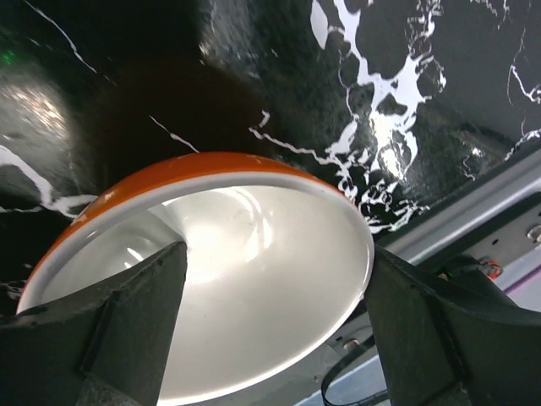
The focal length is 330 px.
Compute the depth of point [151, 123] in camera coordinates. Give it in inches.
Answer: 5 in.
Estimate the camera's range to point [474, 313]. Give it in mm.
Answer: 70 mm.
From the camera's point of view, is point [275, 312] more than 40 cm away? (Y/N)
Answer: N.
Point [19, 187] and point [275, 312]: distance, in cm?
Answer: 12 cm.
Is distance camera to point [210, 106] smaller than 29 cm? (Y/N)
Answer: Y.
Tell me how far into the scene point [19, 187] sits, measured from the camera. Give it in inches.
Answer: 5 in.
